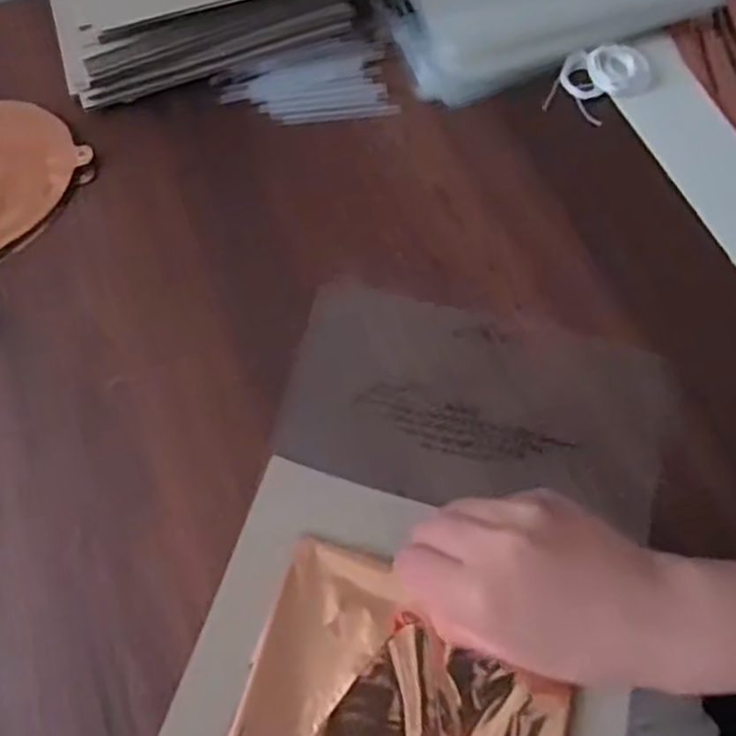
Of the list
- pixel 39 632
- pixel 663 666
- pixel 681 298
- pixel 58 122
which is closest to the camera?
pixel 663 666

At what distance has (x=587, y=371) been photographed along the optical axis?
0.385m

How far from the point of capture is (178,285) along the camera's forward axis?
16.01 inches

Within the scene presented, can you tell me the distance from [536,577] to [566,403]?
13.7 cm

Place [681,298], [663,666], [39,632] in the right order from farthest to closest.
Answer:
1. [681,298]
2. [39,632]
3. [663,666]

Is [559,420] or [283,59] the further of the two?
[283,59]

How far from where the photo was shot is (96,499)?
361 mm

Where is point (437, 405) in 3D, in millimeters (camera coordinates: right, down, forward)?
(38, 20, 386)

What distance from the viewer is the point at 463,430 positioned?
37.7cm

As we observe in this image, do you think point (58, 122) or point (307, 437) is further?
point (58, 122)

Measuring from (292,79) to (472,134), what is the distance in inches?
5.03

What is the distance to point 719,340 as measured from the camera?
40.1 centimetres

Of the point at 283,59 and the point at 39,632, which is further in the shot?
the point at 283,59

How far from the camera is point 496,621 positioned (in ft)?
0.875

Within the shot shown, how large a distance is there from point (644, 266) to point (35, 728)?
1.322 ft

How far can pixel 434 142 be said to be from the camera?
45.3 centimetres

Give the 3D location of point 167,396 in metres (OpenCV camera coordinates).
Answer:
(-0.111, 0.015, 0.384)

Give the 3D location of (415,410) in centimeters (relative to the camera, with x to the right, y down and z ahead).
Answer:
(2.7, 2.3, 38.5)

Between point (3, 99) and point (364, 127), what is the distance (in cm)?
25.0

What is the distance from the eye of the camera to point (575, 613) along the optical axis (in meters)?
0.265

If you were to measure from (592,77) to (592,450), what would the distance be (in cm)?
26.5

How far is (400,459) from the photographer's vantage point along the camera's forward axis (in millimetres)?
371

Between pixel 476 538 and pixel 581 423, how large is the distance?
0.121 m
